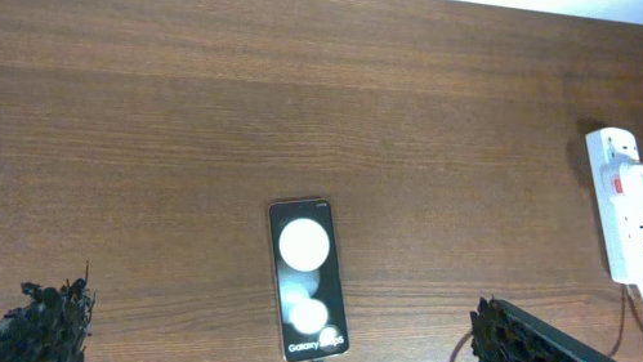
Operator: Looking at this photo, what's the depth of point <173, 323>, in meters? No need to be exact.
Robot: I'd say 0.41 m.
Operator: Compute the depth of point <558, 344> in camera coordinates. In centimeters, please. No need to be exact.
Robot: The depth is 8 cm.
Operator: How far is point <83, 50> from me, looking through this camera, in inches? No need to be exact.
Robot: Maybe 17 in.
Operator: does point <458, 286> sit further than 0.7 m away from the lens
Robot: No
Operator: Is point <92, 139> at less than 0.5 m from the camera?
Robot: Yes
